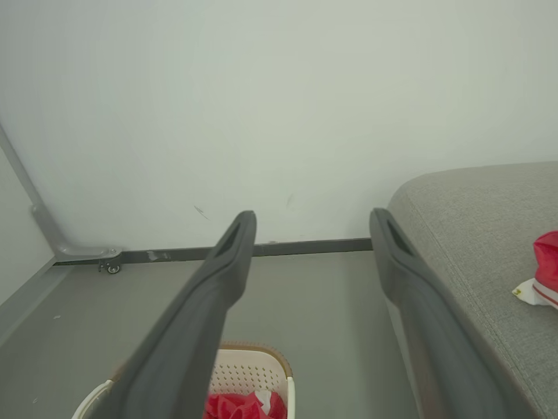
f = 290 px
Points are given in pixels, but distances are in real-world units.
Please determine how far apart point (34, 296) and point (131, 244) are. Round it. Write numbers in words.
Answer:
thirty centimetres
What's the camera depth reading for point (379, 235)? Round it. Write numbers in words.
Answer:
ten centimetres
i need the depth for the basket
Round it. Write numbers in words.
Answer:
fifty centimetres
